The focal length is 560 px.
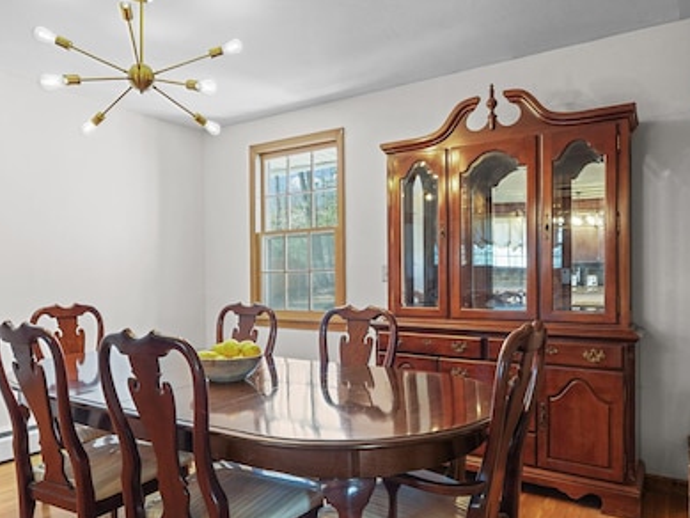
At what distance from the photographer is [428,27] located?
3113 millimetres

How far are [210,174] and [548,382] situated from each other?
11.2ft

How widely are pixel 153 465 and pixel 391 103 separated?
116 inches

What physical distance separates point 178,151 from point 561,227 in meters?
3.25

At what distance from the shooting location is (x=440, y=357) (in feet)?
10.7

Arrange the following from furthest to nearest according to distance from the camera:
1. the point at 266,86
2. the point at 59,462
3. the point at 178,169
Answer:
the point at 178,169, the point at 266,86, the point at 59,462

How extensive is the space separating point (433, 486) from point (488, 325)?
5.53 ft

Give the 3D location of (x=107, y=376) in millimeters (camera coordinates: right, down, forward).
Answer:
(-736, 365, 1666)

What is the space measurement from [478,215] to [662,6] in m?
1.35

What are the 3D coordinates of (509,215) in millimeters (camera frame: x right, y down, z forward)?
(926, -243, 3238)

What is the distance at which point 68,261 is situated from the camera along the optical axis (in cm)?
395

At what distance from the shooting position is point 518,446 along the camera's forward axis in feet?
5.90

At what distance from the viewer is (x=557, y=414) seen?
2.93 meters

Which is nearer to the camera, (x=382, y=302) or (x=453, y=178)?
(x=453, y=178)

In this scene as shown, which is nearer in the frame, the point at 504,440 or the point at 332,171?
the point at 504,440

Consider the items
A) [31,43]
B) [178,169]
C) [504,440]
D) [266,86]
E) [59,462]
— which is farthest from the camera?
[178,169]

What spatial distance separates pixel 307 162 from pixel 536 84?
183cm

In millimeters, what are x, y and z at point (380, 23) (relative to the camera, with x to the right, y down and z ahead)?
(181, -1256, 3051)

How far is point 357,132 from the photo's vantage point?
421cm

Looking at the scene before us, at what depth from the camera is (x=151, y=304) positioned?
180 inches

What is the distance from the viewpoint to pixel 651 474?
3.11 meters

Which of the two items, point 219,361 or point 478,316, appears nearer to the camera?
point 219,361

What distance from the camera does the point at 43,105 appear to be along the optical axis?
3.81m
